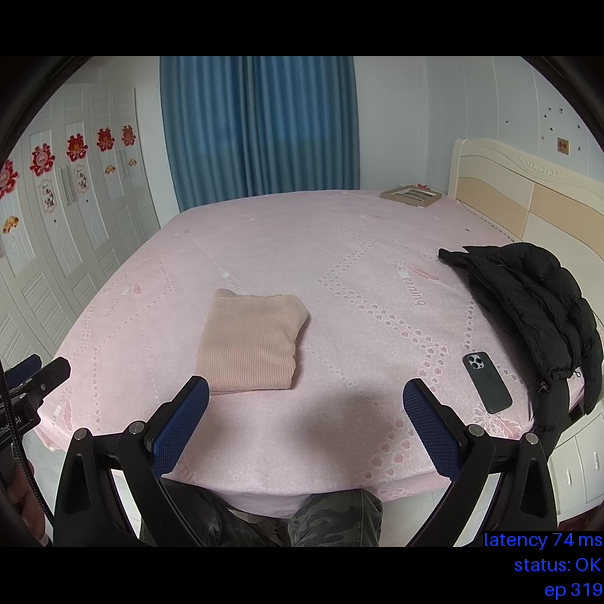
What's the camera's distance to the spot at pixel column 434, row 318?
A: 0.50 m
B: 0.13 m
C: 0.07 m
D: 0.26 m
A
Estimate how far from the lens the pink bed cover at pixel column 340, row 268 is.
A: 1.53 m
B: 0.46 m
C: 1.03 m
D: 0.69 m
D
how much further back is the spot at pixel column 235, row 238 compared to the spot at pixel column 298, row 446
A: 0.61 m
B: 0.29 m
A
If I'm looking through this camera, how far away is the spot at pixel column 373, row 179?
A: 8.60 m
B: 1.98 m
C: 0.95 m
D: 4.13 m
B
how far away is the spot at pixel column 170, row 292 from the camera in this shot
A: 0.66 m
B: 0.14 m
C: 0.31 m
A
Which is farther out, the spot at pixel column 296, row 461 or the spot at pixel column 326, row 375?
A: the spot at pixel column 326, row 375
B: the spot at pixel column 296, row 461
A
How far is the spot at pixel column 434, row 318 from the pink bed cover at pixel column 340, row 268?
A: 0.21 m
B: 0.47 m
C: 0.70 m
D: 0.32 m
D
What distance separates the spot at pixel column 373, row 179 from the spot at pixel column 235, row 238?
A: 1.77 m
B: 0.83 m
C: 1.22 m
A
